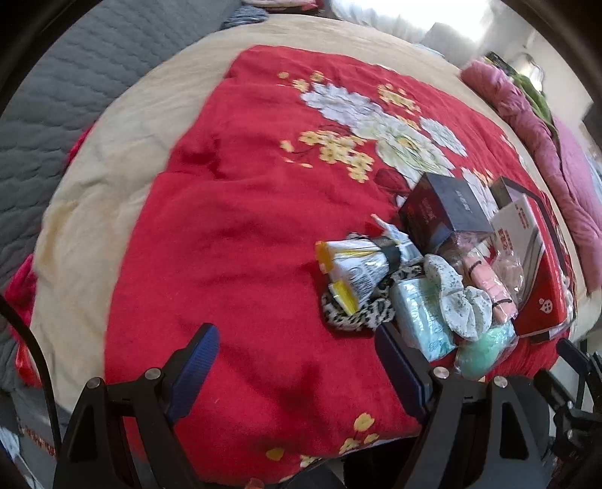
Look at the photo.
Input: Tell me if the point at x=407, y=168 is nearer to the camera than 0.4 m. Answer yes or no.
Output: Yes.
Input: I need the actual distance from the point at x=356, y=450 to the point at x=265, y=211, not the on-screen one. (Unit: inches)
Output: 9.8 in.
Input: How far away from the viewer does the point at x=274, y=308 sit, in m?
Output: 0.180 m.
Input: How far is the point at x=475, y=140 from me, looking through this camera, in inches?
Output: 14.5 in.
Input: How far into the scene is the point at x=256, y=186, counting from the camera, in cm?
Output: 21.2 cm.
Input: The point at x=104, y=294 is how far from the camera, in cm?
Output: 15.9 cm.
